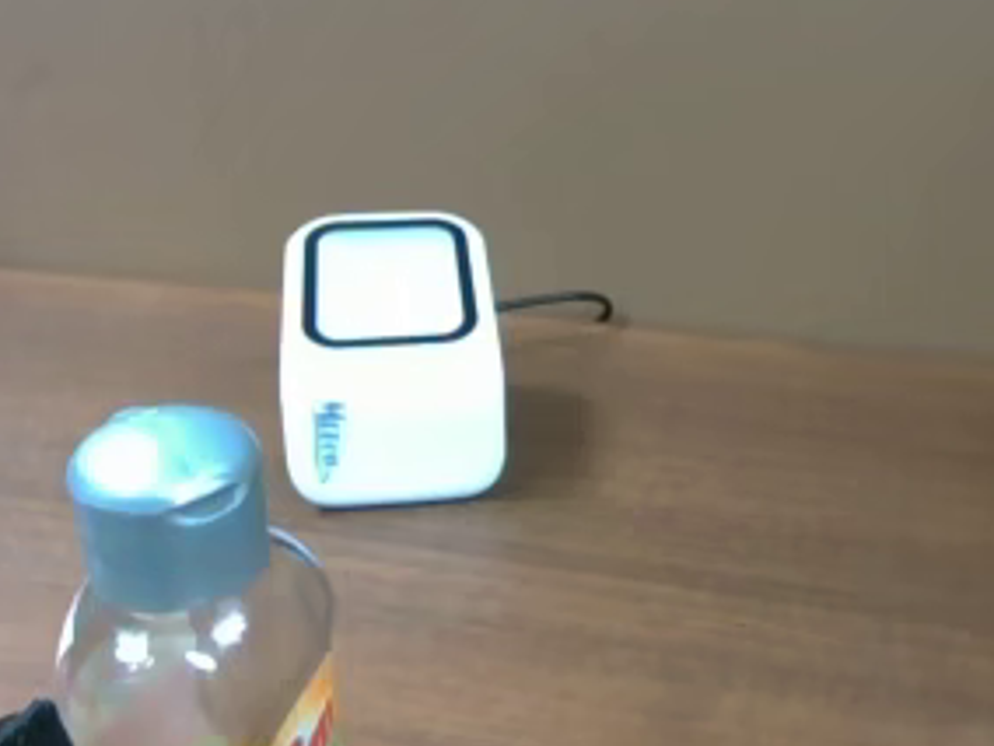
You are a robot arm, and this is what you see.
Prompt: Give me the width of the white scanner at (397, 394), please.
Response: ~0.088 m

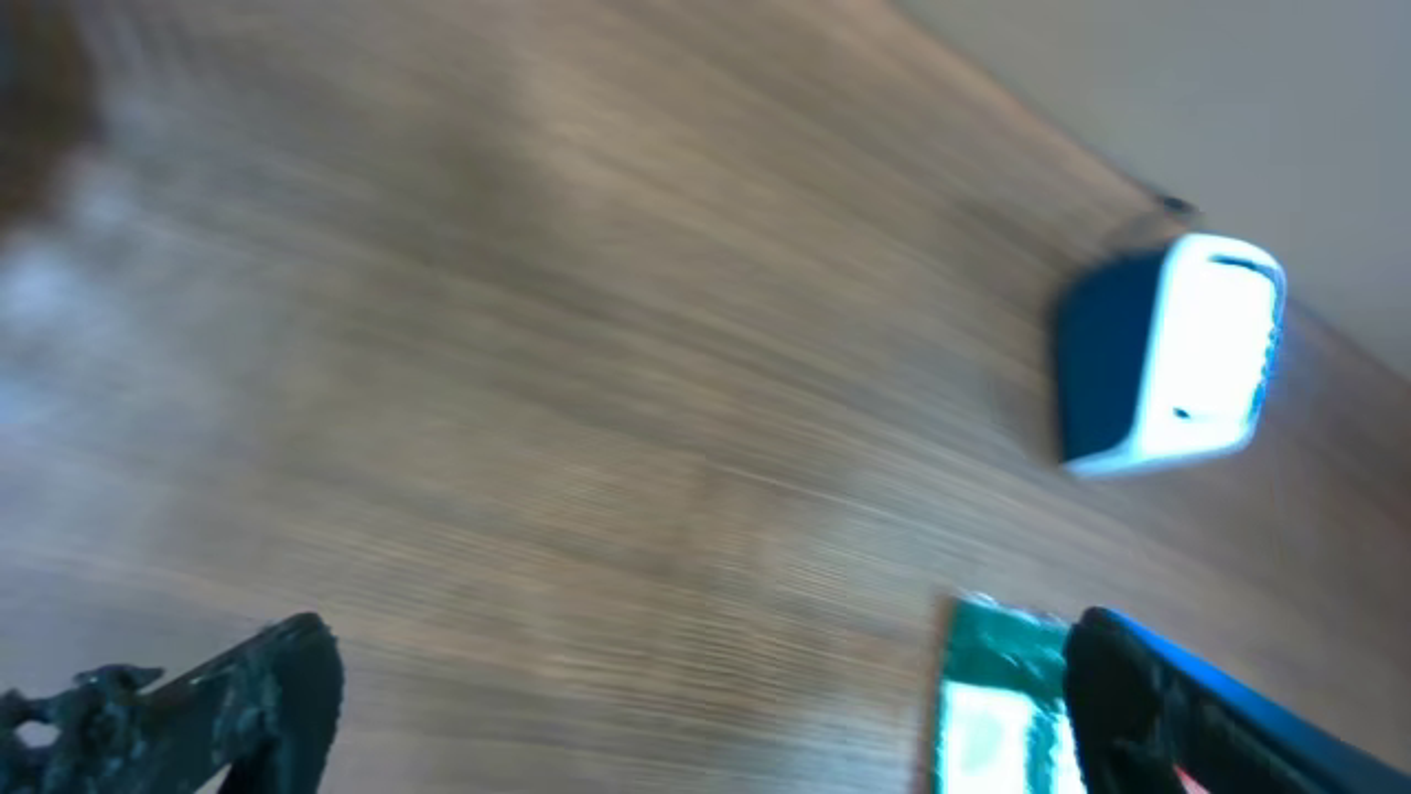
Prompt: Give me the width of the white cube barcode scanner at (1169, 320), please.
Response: ~0.114 m

